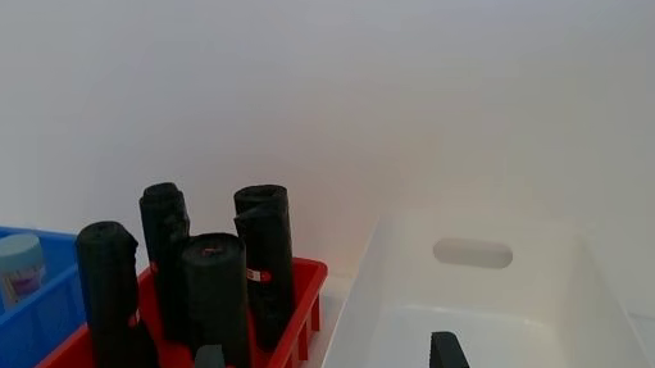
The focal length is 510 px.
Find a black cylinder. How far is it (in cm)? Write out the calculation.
Pixel: (126, 355)
Edge pixels: (88, 321), (137, 312)
Apparent size = √((137 − 88)² + (321 − 312)²) = 50 px
True size ≈ 3.5 cm
Distance from the camera = focal length × true size ÷ apparent size = 510 × 3.5 ÷ 50 = 35.7 cm
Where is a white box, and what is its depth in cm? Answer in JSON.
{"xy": [515, 286], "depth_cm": 51.4}
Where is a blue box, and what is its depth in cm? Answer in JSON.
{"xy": [3, 344], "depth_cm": 42.9}
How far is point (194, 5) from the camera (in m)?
0.547
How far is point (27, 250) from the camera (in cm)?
51.7
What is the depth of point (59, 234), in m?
0.582
